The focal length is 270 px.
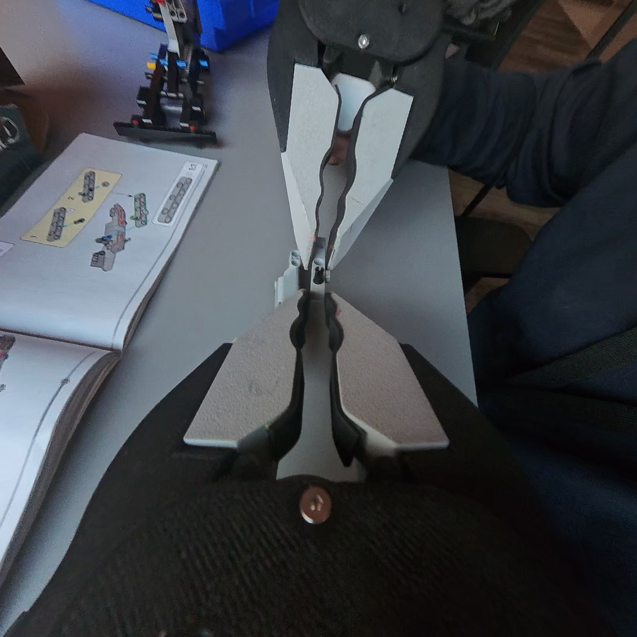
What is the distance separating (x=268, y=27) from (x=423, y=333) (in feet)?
1.658

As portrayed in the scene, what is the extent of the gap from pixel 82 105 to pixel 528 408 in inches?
18.85

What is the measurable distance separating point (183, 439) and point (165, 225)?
207mm

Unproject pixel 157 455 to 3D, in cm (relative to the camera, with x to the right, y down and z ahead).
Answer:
(-3.7, 3.2, 6.2)

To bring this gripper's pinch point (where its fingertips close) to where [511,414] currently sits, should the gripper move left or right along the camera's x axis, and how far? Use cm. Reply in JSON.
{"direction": "right", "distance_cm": 14.2}

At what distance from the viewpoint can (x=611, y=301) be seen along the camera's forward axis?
16.4 centimetres

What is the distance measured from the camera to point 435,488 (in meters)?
0.056

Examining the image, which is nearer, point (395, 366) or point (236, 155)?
point (395, 366)

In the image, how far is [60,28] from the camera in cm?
32.1

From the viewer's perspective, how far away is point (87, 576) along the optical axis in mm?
45

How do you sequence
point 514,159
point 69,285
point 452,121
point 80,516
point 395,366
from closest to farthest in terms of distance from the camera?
point 395,366 < point 80,516 < point 69,285 < point 452,121 < point 514,159

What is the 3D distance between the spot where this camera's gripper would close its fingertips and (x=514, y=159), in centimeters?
31.5

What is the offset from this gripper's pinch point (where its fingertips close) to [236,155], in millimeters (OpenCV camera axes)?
(-82, -148, 115)

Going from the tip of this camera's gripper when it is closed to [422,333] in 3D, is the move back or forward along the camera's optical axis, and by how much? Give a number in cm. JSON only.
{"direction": "forward", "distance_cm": 5.6}

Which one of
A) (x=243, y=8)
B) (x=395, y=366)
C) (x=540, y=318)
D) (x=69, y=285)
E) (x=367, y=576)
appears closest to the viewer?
(x=367, y=576)

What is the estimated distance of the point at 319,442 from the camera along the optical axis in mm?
165

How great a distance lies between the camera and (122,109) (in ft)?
0.897

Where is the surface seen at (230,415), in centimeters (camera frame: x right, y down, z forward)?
(-2.3, 2.6, 7.0)

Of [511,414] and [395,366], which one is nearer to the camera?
[395,366]

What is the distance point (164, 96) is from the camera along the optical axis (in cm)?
26.2

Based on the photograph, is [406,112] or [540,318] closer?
[406,112]

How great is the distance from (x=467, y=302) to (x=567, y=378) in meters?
0.904

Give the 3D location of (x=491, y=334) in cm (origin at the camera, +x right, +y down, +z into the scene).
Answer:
(15.9, 1.4, 24.4)

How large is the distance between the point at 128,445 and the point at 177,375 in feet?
0.381

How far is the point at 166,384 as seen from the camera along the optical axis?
0.167 m

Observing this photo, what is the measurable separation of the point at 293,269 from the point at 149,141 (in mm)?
212

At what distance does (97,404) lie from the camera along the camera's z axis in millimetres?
157
